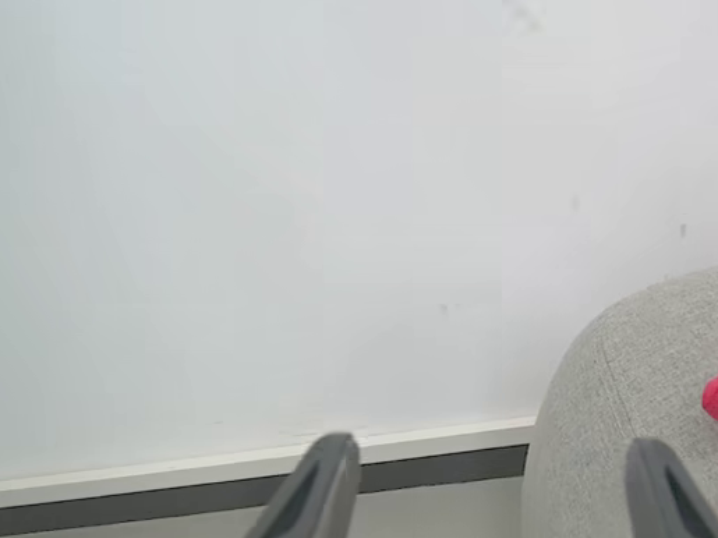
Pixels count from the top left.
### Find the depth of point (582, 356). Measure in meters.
It's 0.307 m away.

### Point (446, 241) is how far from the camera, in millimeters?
Estimated at 544 mm.

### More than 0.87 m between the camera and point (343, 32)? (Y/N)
N

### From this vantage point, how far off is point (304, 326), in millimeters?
About 586 mm from the camera.

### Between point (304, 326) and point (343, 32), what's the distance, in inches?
Best guess: 9.2 in.

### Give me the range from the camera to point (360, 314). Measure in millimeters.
Roughly 579 mm from the viewpoint.

